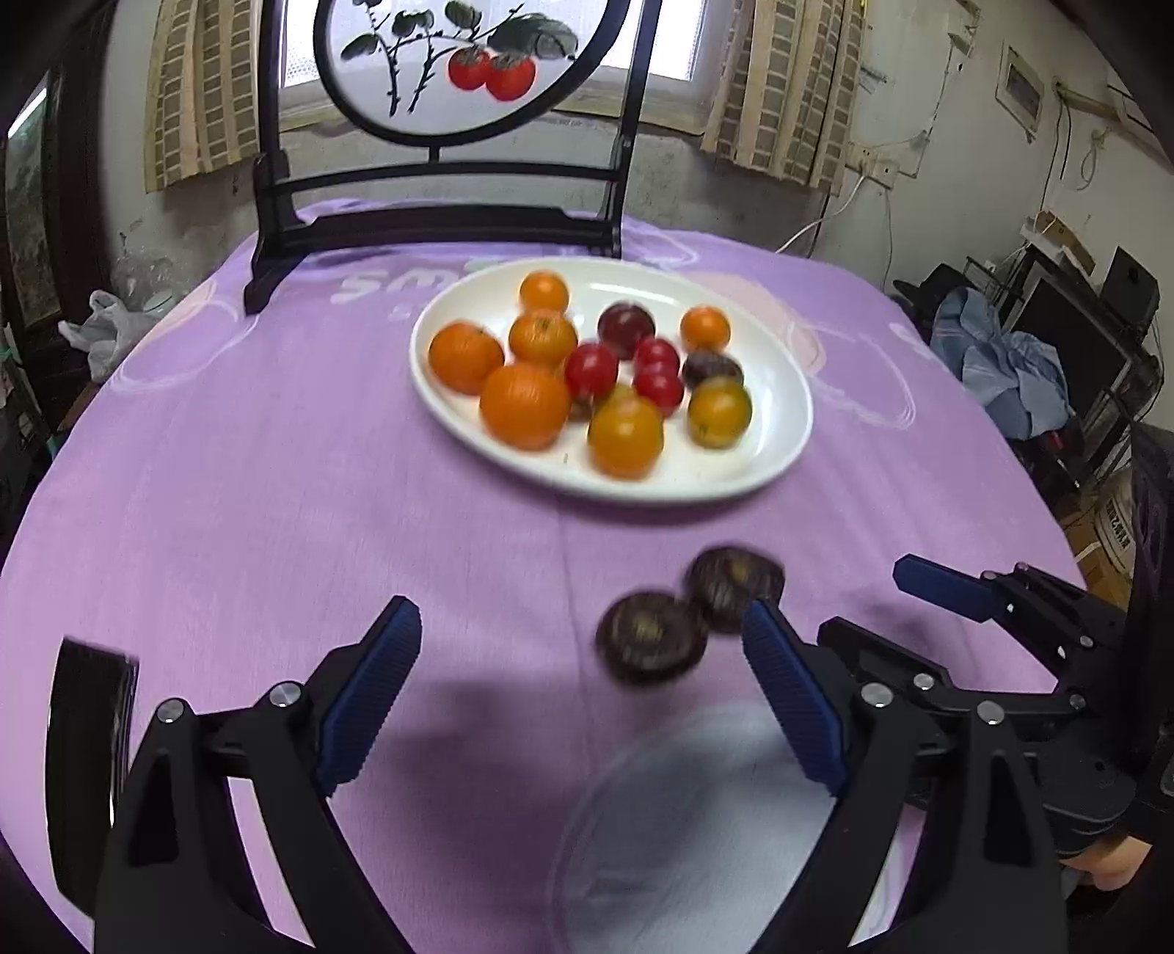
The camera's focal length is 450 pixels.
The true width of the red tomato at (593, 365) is 0.027 meters.
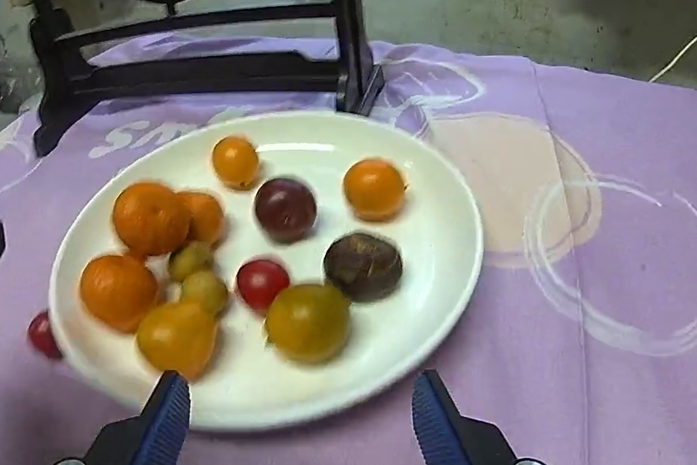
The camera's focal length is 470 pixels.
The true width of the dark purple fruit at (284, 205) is 0.036 meters.
